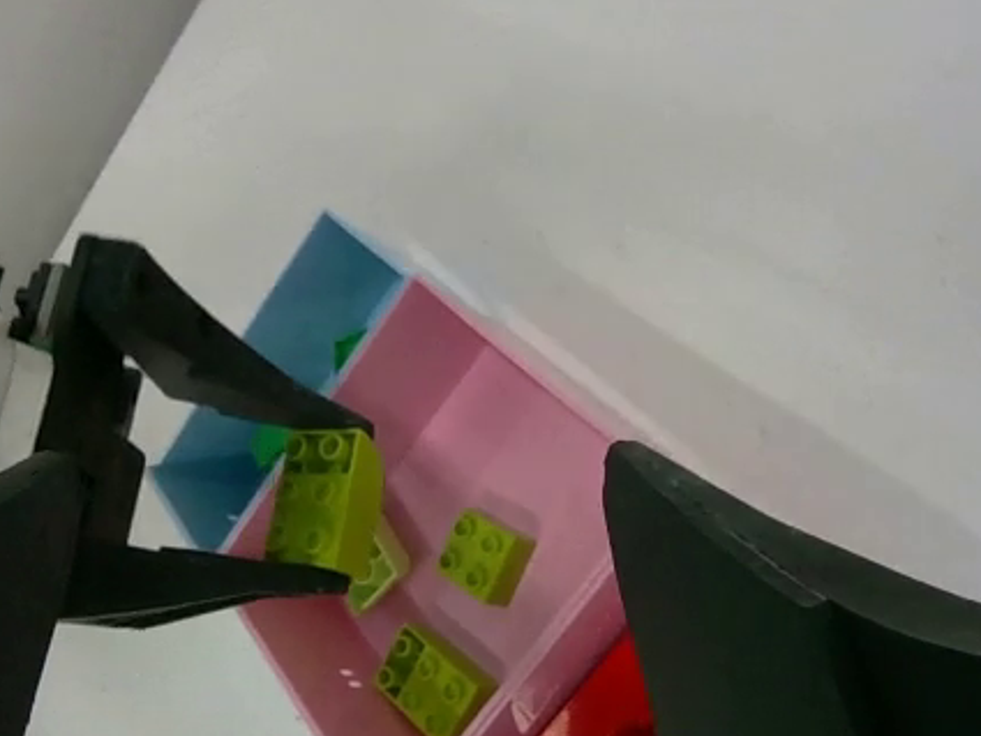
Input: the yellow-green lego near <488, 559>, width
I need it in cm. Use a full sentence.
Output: The real width of the yellow-green lego near <488, 559> is roughly 3.5 cm.
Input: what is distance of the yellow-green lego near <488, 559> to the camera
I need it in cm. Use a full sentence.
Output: The camera sees the yellow-green lego near <488, 559> at a depth of 39.2 cm.
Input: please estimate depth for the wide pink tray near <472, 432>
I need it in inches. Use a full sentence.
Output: From the viewpoint of this photo, the wide pink tray near <472, 432> is 17.3 in away.
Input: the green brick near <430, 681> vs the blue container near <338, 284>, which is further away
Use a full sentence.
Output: Of the pair the green brick near <430, 681> and the blue container near <338, 284>, the one farther out is the blue container.
